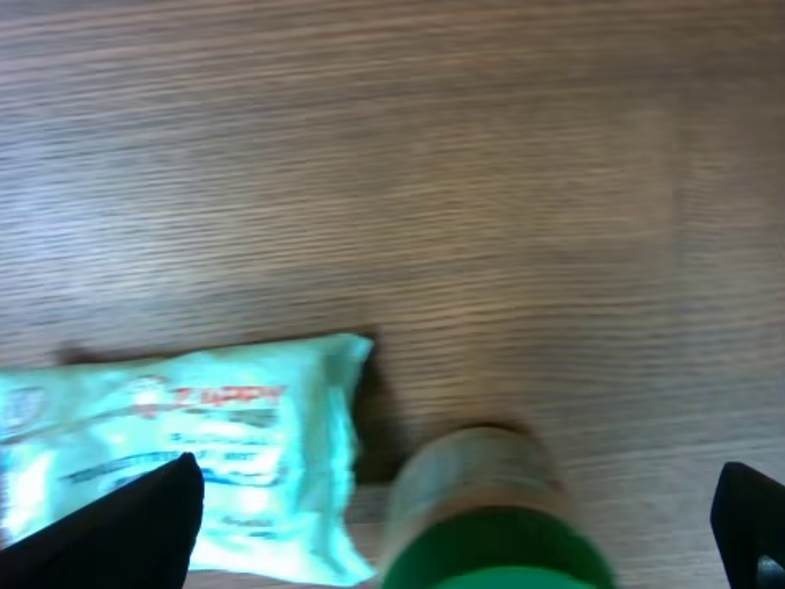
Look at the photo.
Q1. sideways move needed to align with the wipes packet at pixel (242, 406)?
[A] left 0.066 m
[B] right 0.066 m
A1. [A] left 0.066 m

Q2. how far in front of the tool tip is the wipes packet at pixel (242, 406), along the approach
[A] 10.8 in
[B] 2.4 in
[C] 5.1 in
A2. [B] 2.4 in

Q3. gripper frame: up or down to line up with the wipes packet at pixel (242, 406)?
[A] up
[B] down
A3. [B] down

